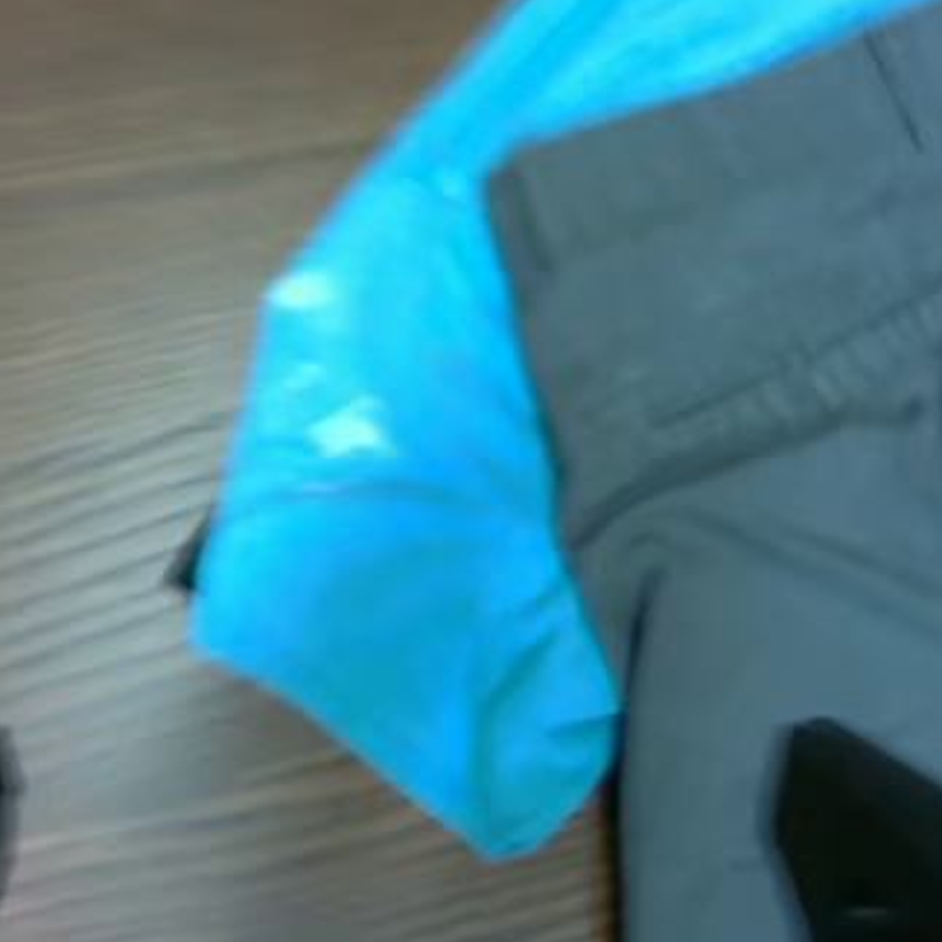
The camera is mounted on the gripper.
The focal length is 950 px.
Along the direction of approach, how far does the grey cloth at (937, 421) lie ahead of the tips? I need it in centimetres. 21.5 centimetres
Along the direction of approach, how far does the blue T-shirt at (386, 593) lie ahead of the tips? I need it in centimetres. 18.7 centimetres
How far across, left or right, is the grey cloth from the jaws? I need it in centimetres. Right: 18.2 centimetres
